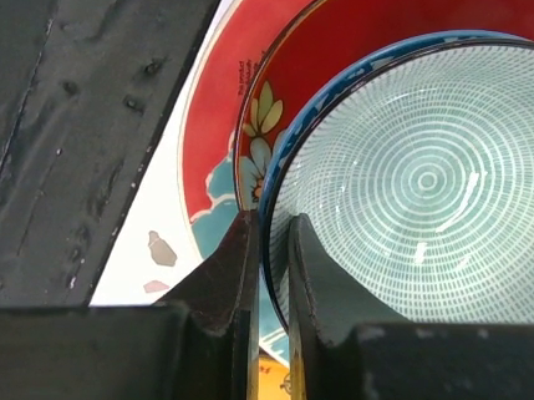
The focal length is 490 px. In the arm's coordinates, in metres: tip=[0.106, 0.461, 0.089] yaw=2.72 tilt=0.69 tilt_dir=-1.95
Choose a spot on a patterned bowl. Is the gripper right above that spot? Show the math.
Patterned bowl: pixel (483, 180)
Going straight down, the gripper lands at: (282, 171)
Gap right in the picture ~ 0.070 m
Gap up in the picture ~ 0.010 m
Picture right, in the arm's axes = (cos(yaw), sin(yaw)) = (cos(2.72), sin(2.72)) = (-0.912, 0.409)
Picture up, in the arm's axes = (-sin(yaw), cos(yaw)) = (-0.409, -0.912)
Move = gap right * picture right + gap up * picture up = 0.070 * (-0.912, 0.409) + 0.010 * (-0.409, -0.912) = (-0.068, 0.020) m
Target = tip + move = (0.106, 0.461) + (-0.068, 0.020) = (0.038, 0.481) m
Distance to move = sqrt((-0.068)**2 + 0.020**2) = 0.071 m
Lined up (within 0.02 m)? 0.071 >= 0.02, so no
